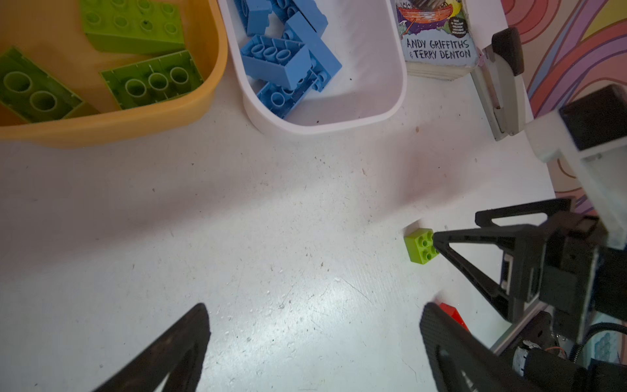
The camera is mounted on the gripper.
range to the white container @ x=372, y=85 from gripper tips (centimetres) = 23.2
